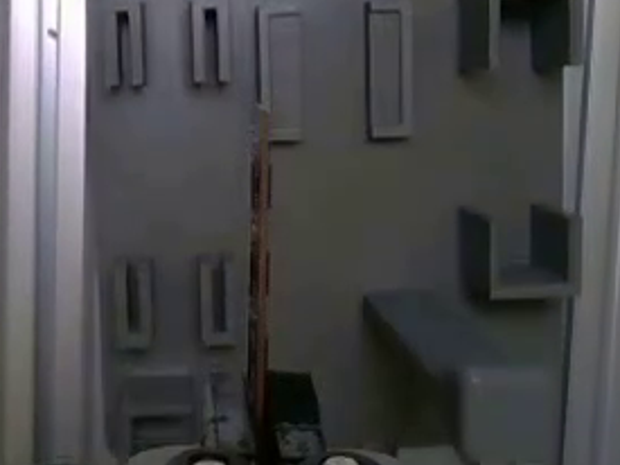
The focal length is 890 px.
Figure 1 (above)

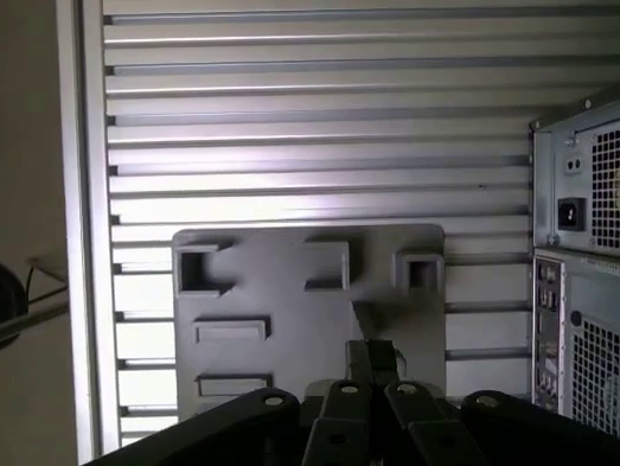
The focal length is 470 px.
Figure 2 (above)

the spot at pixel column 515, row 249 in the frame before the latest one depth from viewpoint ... 16 inches
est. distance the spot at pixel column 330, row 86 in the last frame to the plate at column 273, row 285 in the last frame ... 6 inches
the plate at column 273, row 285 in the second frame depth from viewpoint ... 15 inches
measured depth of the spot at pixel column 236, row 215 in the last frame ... 15 inches
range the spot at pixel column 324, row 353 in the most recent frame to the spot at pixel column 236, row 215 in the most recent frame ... 5 inches
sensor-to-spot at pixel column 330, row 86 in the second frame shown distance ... 15 inches
